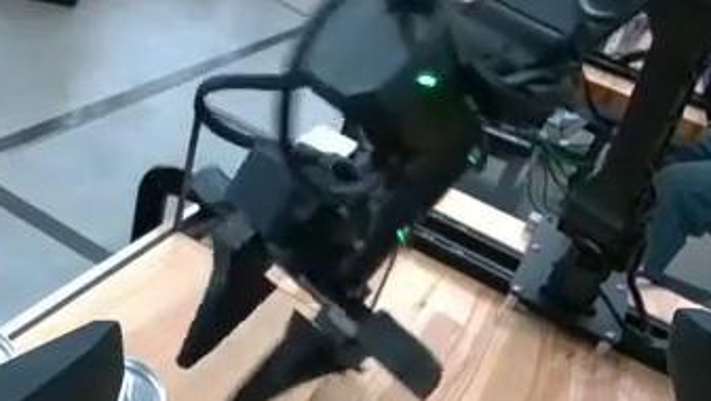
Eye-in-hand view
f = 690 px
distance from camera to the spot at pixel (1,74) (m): 2.651
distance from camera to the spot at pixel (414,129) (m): 0.335
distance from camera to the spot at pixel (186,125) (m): 2.738
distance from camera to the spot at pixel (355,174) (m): 0.363
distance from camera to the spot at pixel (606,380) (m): 0.706
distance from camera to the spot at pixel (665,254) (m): 1.847
